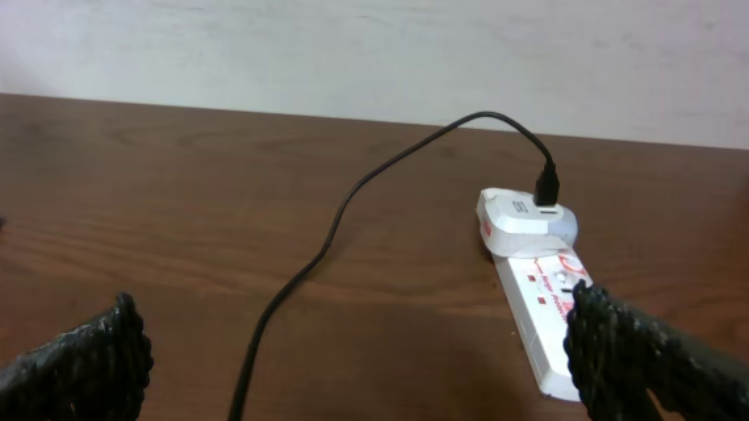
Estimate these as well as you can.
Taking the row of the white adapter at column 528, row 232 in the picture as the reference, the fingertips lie below it.
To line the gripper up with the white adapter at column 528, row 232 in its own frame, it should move 13.5 cm right and 9.6 cm down.
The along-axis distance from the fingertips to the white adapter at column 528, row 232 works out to 20.6 cm.
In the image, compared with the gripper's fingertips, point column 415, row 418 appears lower.
